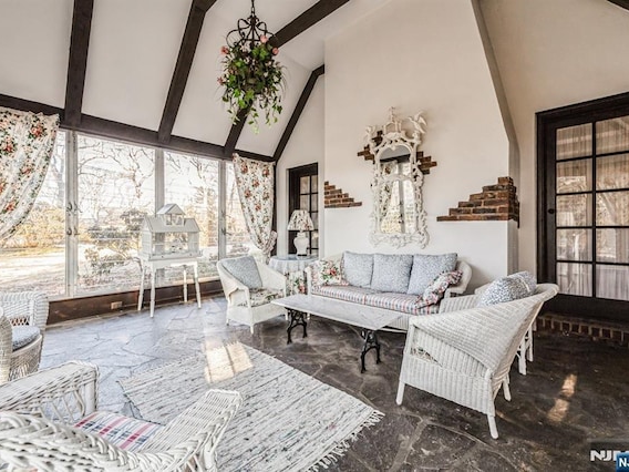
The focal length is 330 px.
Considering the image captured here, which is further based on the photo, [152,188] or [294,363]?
[152,188]

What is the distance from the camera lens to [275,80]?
3.10 metres

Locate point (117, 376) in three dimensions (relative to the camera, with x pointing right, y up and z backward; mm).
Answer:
(-1567, -1113, -2532)

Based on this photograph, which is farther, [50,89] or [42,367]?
[50,89]

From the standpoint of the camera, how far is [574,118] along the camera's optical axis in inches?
146

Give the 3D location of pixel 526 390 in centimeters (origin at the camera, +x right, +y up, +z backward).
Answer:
(152, -111, -239)

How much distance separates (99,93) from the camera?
411 centimetres

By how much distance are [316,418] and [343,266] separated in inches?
93.0

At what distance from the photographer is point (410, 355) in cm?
215

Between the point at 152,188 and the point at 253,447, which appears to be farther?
the point at 152,188

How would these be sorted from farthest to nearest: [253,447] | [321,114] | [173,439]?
[321,114] > [253,447] > [173,439]

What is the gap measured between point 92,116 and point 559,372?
582 cm

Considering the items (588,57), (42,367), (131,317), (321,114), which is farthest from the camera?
(321,114)

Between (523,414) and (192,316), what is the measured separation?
3662mm

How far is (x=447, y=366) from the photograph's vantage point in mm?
2002

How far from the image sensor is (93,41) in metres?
3.66

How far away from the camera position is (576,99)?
3.60m

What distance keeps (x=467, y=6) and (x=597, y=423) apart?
3936mm

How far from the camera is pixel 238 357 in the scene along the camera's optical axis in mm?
2911

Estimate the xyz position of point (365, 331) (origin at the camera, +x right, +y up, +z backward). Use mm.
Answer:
(433, -813, -2779)

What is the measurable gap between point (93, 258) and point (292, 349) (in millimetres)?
3129

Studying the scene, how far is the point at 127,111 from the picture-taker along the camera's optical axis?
4.45 metres

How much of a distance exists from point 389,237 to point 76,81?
168 inches
